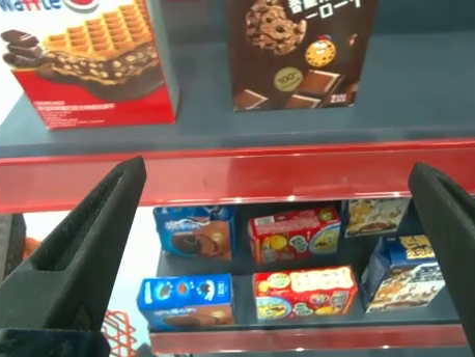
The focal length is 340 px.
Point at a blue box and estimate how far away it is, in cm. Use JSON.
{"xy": [195, 228], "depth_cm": 58.0}
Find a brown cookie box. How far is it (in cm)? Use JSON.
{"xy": [295, 73], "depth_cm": 22.6}
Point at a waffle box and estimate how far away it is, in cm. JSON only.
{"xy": [82, 48], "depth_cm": 20.0}
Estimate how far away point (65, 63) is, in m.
0.207
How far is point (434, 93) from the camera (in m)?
0.253
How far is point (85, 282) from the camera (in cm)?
8.4
